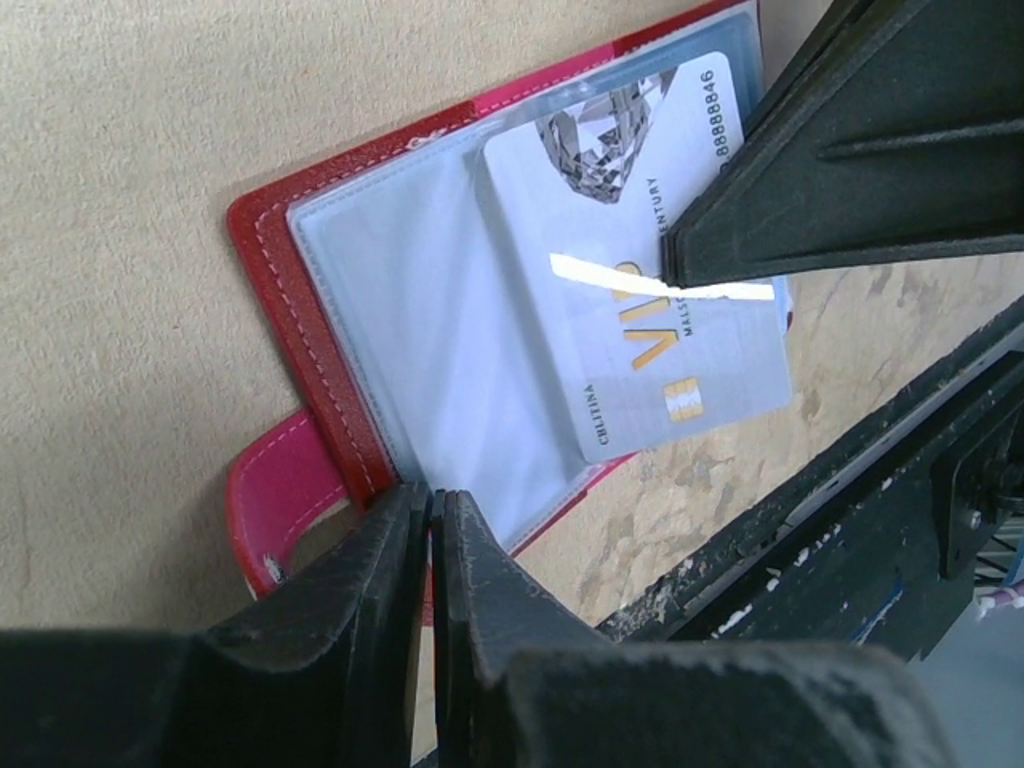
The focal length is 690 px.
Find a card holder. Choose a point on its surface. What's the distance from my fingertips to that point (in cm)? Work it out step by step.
Where the fingertips would meet: at (427, 503), depth: about 14.8 cm
Card holder: at (372, 239), depth: about 13.1 cm
Ahead = object depth - fingertip depth = 13.1 - 14.8 = -1.7 cm
Right of the fingertips: about -1.0 cm
Down from the fingertips: about -5.3 cm
Total distance = sqrt(ahead^2 + right^2 + down^2) = sqrt((-1.7)^2 + (-1.0)^2 + (-5.3)^2) = 5.7 cm
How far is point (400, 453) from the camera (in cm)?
14.3
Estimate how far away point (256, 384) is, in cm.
12.9
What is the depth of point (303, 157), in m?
0.13
